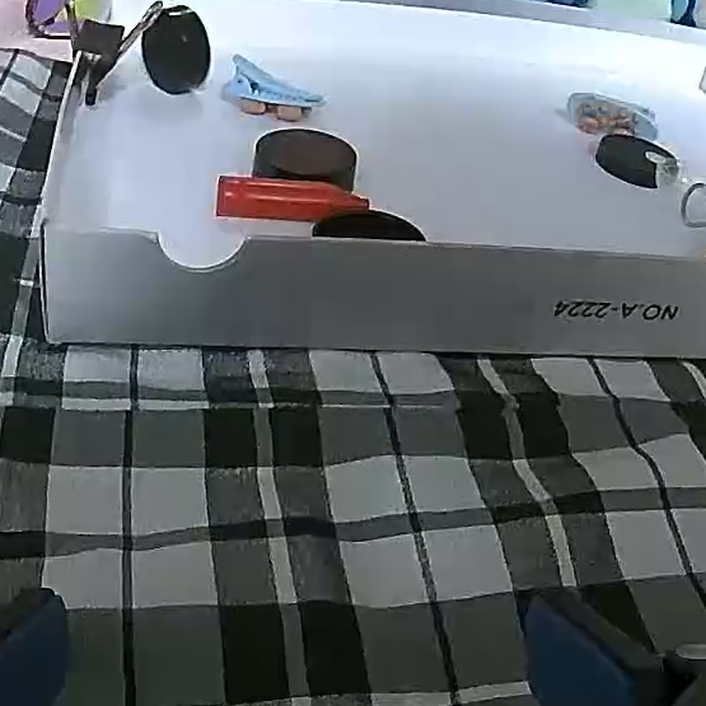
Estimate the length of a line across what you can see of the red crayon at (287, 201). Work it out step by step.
Real size ≈ 4.6 cm
Endpoints: (215, 196), (368, 207)
Size in the image = √((368 - 215)² + (207 - 196)²) = 153 px
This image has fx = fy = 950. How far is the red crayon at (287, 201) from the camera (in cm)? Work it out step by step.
Distance from the camera = focal length · real size / size in the image = 950 · 4.6 / 153 = 28.6 cm
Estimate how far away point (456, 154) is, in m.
0.333
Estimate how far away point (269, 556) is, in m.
0.189
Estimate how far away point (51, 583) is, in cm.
17.8
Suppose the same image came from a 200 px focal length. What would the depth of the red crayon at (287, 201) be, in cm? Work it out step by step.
Distance from the camera = focal length · real size / size in the image = 200 · 4.6 / 153 = 6.0 cm
